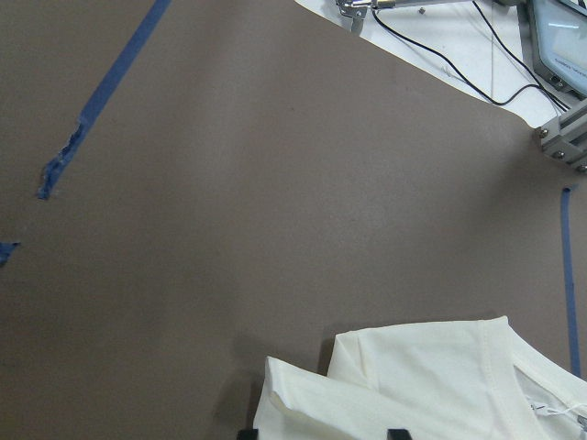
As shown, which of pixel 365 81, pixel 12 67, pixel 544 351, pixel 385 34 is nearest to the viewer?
pixel 12 67

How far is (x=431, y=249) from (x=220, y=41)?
22.8cm

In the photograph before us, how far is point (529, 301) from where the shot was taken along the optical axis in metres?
0.342

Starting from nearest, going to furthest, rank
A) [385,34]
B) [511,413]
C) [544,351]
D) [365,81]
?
[511,413] < [544,351] < [365,81] < [385,34]

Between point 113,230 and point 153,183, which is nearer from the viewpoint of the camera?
point 113,230

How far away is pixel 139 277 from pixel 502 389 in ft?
0.837

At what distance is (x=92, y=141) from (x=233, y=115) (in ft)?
0.316

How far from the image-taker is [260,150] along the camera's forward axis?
11.95 inches

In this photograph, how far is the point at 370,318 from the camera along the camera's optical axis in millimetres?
282

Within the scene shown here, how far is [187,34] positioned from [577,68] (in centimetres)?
66.2

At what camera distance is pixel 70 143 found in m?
0.254

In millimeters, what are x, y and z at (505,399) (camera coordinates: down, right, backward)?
(123, 148, -296)

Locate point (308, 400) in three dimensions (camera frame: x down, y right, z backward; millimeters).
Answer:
(93, 8, -223)

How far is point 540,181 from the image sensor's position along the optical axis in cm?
40.9

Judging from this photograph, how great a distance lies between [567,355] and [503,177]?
15.8cm

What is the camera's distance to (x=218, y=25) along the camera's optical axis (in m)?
0.335

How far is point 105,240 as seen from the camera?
240mm

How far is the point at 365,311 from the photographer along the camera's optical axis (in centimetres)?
28.3

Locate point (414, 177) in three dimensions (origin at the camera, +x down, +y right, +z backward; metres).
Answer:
(-0.037, 0.098, -0.349)

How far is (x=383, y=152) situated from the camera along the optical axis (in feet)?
1.141

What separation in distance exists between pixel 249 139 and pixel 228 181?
0.126 ft

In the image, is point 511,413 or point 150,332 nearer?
point 150,332
